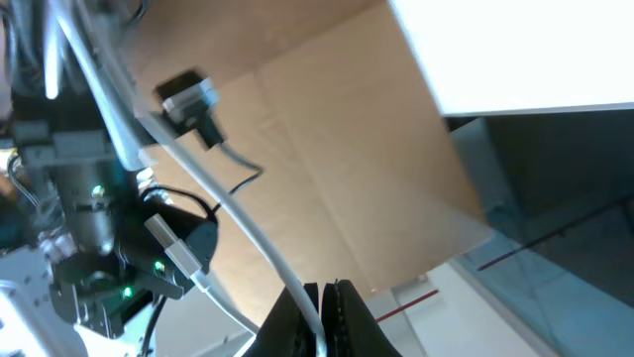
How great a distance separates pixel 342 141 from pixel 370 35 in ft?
1.01

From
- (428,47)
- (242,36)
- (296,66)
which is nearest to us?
(242,36)

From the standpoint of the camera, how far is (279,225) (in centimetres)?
98.6

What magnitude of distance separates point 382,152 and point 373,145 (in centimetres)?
3.4

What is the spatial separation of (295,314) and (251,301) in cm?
105.3

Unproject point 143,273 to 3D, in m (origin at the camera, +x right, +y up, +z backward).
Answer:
(-0.144, -0.077, -0.260)

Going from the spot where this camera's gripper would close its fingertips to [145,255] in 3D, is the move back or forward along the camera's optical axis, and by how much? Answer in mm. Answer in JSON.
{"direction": "forward", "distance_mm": 150}

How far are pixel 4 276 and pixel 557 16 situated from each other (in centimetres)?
73.9

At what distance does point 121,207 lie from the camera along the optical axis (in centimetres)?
25.6

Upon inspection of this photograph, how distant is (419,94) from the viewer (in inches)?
36.88

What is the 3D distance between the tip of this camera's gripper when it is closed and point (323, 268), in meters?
0.95

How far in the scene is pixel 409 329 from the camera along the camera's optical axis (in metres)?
2.80

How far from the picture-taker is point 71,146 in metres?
0.21

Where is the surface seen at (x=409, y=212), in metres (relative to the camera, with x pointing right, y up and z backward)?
(0.279, -0.104, -0.996)

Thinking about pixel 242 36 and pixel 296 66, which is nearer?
pixel 242 36

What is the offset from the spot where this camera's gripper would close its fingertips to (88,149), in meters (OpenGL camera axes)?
(-0.156, 0.054, -0.122)

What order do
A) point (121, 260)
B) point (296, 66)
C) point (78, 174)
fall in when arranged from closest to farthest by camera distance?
1. point (78, 174)
2. point (121, 260)
3. point (296, 66)

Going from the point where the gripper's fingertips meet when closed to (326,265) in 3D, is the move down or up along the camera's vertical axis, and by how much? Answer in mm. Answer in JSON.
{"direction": "down", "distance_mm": 238}

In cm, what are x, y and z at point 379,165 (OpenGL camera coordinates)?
(18.1, 4.2, -96.4)

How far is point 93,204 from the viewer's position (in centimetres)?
24.0

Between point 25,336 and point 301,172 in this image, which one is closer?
point 25,336

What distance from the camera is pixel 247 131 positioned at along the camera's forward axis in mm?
932

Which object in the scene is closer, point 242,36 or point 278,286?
point 242,36

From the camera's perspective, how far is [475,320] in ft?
7.44

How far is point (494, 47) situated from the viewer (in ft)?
1.83

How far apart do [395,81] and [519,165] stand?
575 millimetres

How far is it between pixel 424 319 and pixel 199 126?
284.3cm
